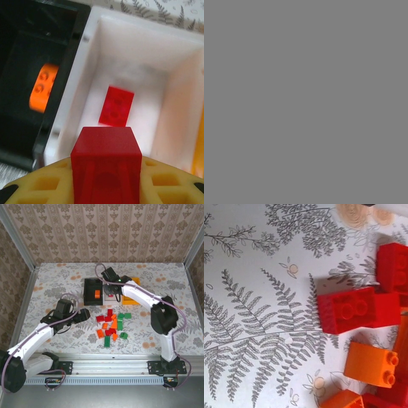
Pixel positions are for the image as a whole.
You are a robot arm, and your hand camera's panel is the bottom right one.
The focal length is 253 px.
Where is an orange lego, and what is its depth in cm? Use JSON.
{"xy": [371, 365], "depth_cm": 21.7}
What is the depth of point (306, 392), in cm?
20.9
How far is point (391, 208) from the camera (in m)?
0.23
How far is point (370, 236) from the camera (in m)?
0.25
